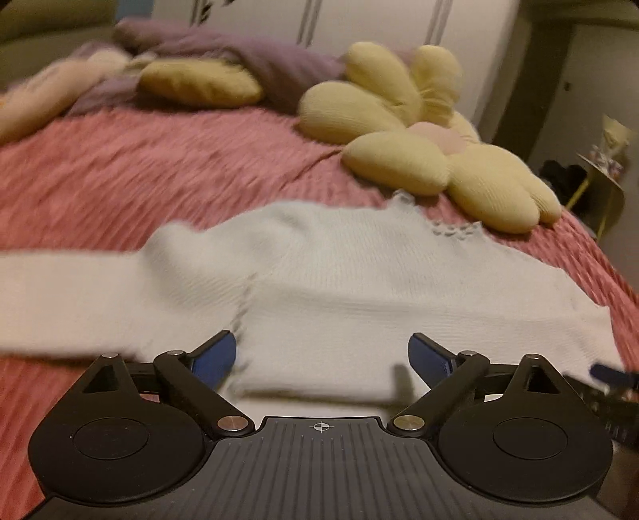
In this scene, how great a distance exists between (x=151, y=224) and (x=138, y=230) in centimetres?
1.3

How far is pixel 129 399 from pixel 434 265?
0.241 metres

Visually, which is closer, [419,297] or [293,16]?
[419,297]

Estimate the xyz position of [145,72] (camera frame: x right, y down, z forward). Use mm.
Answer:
(-374, -411, 459)

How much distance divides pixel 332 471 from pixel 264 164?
0.359 m

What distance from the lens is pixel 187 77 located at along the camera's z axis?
459 mm

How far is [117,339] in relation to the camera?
0.436 ft

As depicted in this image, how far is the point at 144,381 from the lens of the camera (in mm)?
81

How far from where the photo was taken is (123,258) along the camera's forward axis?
191mm

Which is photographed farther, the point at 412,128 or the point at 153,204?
the point at 412,128

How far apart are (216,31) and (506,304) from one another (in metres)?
1.011

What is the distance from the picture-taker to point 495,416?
0.056m

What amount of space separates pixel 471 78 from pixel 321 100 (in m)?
1.737

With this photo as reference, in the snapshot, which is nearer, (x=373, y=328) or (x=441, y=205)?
(x=373, y=328)

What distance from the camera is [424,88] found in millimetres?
503

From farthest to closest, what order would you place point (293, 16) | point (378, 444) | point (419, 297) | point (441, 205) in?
point (293, 16) → point (441, 205) → point (419, 297) → point (378, 444)

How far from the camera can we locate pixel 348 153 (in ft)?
1.199

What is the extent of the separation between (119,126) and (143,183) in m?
0.279

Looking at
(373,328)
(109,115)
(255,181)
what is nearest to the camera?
(373,328)

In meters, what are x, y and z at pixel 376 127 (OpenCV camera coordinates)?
(0.091, -0.223, 0.446)

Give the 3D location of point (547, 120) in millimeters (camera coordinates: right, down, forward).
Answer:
(2242, -1417, 2047)

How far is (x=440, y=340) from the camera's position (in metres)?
0.183

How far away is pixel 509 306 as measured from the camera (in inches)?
8.97
